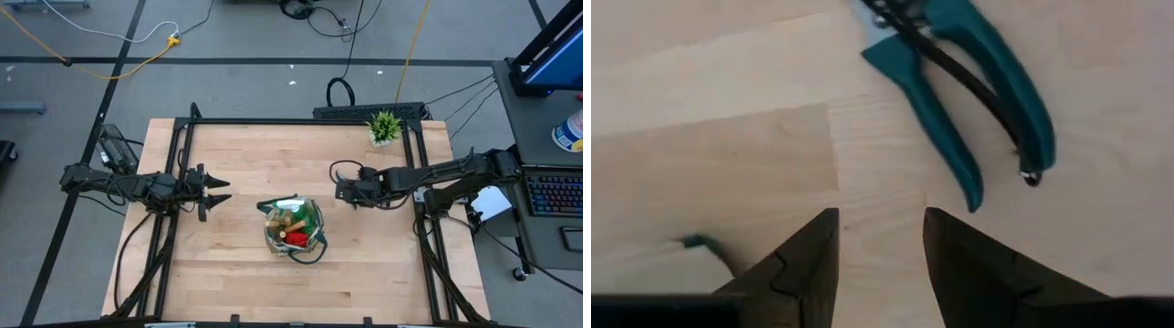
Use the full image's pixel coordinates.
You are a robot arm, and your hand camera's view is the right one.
What distance along the pointing axis separates the jaws from the shears near (990,53)?
(a) 63 mm
(b) 137 mm
(c) 29 mm
(d) 13 mm
a
What's the horizontal offset of the shears near (990,53) from the tool tip in this view?
(a) 52 mm to the right
(b) 52 mm to the left
a
